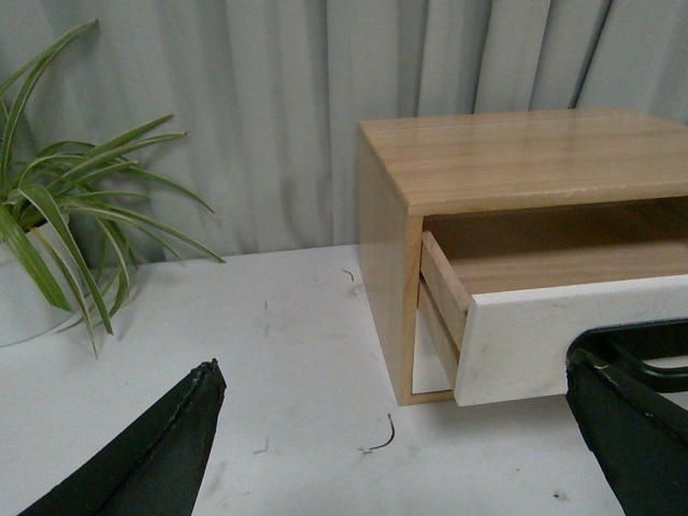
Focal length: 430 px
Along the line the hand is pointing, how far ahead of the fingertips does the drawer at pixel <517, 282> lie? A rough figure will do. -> 9 inches
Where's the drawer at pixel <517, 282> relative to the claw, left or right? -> right
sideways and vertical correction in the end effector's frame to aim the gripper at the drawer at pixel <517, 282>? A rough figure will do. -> 5 inches to the right / 5 inches down
